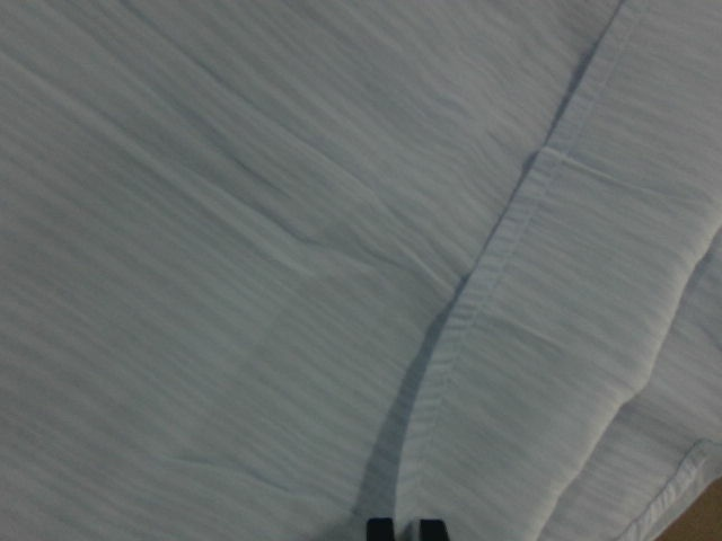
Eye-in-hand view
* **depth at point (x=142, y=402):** 14.3 cm.
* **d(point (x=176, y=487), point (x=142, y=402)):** 2.6 cm.
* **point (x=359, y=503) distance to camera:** 15.9 cm.
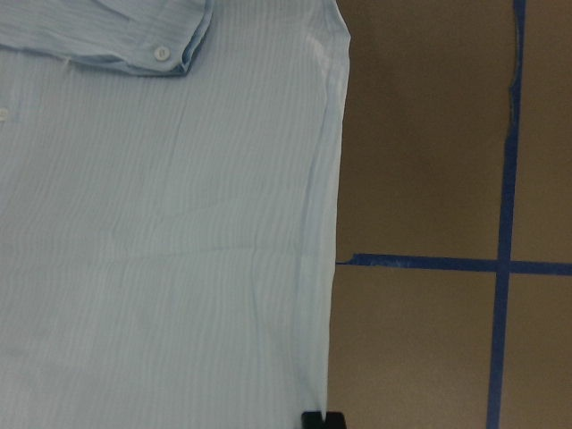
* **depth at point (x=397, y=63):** 33.1 cm.
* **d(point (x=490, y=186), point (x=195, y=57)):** 26.1 cm.
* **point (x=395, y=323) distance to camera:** 33.6 cm.
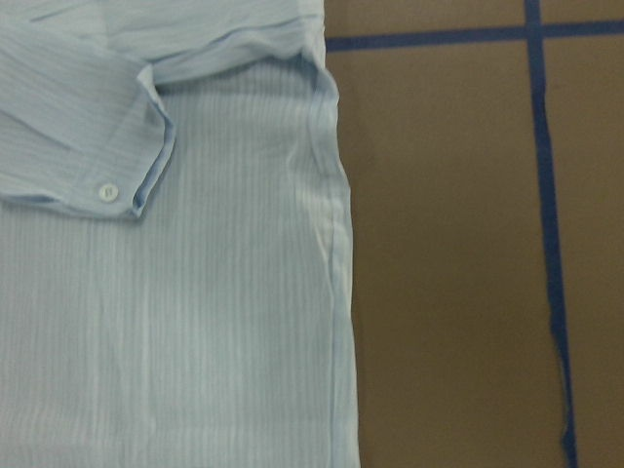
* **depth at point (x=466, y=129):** 28.5 cm.
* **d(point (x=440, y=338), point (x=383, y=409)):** 5.4 cm.
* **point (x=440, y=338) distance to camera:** 27.3 cm.
